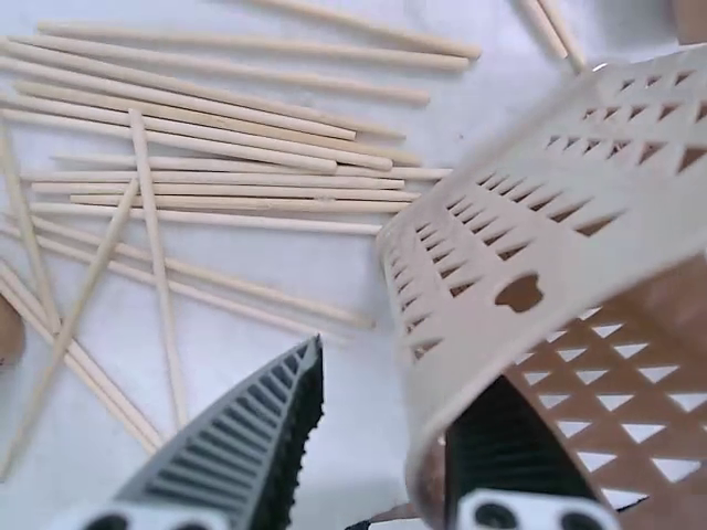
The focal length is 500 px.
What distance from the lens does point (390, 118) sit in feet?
0.71

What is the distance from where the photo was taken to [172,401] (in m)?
0.26

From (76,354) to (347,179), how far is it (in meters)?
0.15

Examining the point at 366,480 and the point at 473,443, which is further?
the point at 366,480

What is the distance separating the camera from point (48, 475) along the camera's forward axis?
0.27 m

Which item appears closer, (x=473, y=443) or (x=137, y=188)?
(x=473, y=443)

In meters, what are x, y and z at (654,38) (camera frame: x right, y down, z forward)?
(0.126, -0.090, 0.204)

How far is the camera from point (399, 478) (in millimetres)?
274

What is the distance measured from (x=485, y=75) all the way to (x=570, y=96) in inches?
1.36

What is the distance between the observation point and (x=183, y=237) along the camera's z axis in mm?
231

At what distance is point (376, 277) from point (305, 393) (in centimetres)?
12.5

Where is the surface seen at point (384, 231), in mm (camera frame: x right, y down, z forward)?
(18, -13, 224)

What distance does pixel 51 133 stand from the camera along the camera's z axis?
0.22m

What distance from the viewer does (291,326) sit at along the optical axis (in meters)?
0.24

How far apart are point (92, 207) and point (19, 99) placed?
0.177 ft

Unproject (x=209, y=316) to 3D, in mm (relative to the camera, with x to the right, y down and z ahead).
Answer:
(-65, 27, 242)

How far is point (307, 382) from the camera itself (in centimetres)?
11.9

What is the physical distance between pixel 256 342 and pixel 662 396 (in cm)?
16.9

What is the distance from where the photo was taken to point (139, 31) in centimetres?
20.8

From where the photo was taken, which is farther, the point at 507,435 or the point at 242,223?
the point at 242,223

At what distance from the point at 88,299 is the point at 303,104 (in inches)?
5.33

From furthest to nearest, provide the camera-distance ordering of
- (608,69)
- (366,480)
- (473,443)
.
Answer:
(366,480) > (608,69) > (473,443)

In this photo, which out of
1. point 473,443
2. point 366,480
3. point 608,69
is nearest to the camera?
point 473,443
